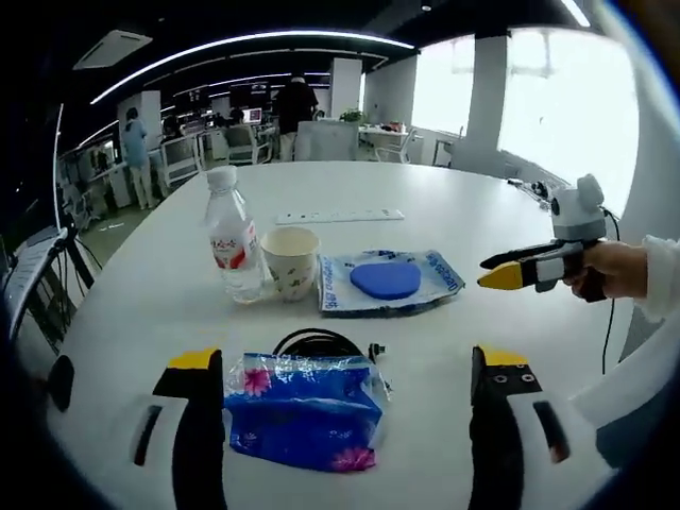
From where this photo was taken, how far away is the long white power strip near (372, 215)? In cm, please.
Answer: 52.3 cm
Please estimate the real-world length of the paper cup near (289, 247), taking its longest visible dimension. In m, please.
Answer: 0.091 m
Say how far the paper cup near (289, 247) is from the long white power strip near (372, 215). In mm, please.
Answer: 286 mm
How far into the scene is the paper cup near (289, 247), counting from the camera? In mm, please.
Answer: 284 mm
